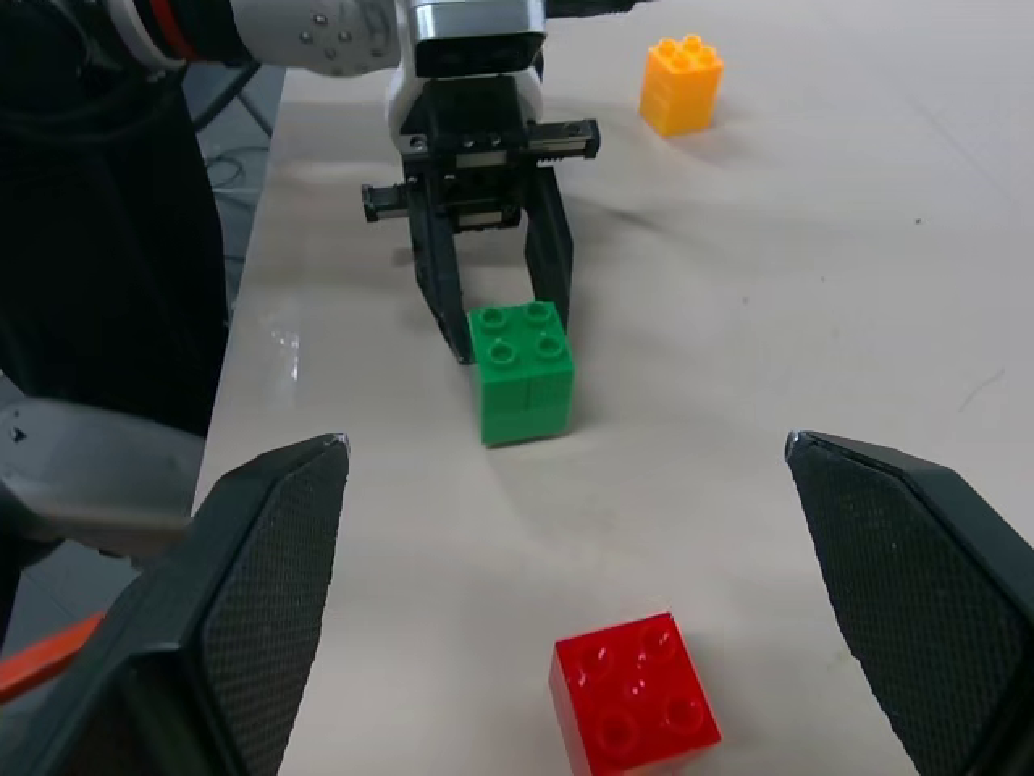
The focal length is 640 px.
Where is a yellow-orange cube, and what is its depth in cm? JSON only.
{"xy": [684, 68], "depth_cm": 32.7}
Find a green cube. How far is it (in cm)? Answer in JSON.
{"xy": [522, 351], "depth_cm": 20.5}
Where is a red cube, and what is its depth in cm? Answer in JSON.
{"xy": [634, 712], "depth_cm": 14.3}
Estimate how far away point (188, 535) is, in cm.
6.6
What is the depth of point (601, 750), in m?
0.138
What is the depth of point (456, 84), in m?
0.244
